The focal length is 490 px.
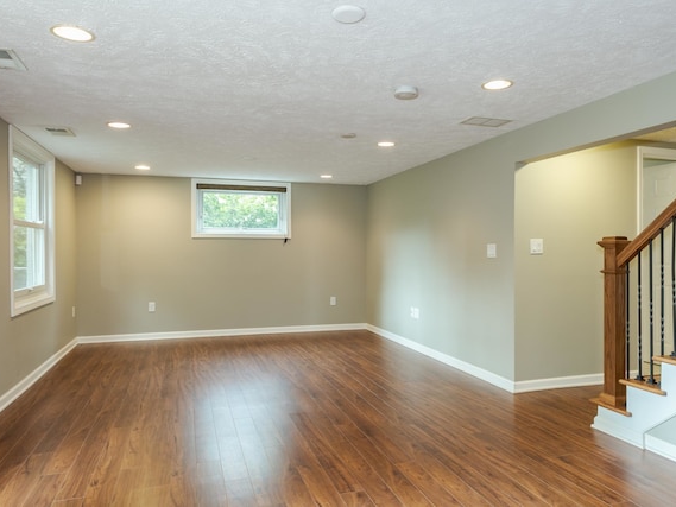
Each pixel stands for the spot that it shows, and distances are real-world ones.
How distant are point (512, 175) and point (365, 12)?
8.05ft

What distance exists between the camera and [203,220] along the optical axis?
6.81 metres

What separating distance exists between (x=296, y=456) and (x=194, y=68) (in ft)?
7.39

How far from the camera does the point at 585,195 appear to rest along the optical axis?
4267 millimetres

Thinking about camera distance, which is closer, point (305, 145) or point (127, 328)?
point (305, 145)

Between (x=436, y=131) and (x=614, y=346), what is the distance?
82.8 inches

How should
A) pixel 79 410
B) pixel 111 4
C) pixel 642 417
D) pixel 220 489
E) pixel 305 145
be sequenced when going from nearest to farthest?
pixel 111 4, pixel 220 489, pixel 642 417, pixel 79 410, pixel 305 145

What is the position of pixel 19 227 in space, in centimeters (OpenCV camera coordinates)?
(-284, -23, 441)

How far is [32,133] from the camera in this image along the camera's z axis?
420 centimetres

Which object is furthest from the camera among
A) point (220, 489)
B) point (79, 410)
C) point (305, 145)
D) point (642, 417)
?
point (305, 145)

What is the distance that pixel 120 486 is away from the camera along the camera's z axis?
2481mm

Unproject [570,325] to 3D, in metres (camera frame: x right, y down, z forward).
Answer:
(2.04, 0.63, 4.23)

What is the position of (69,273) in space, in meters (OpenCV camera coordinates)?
(-3.20, 0.24, 5.89)

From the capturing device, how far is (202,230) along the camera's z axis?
6.78m

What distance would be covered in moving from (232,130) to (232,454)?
249cm

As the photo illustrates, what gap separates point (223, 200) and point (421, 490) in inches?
208

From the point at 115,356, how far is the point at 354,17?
188 inches

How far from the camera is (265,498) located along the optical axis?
235 cm

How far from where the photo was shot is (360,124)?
151 inches

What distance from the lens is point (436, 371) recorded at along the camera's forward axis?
4.79 metres

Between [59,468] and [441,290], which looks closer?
[59,468]

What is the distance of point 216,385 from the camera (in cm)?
431

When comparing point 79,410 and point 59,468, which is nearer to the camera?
point 59,468
